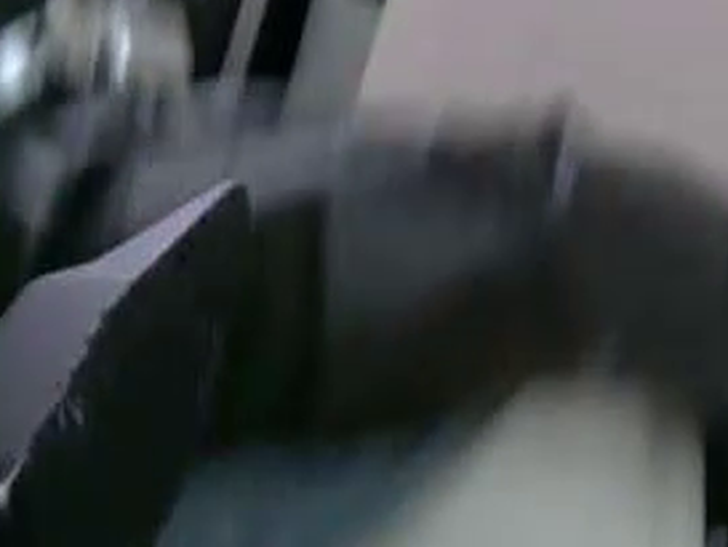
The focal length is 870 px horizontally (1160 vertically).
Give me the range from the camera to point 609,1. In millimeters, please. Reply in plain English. From where the picture was taken, point 609,1 is about 569 millimeters away.
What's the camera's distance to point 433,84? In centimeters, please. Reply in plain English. Point 433,84 lies at roughly 70.8 centimeters from the camera.
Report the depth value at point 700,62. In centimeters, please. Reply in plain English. Point 700,62 lies at roughly 50.1 centimeters from the camera.
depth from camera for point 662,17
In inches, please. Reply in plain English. Point 662,17 has a depth from the camera of 20.9 inches.
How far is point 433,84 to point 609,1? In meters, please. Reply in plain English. The distance of point 433,84 from point 609,1 is about 0.179 meters.
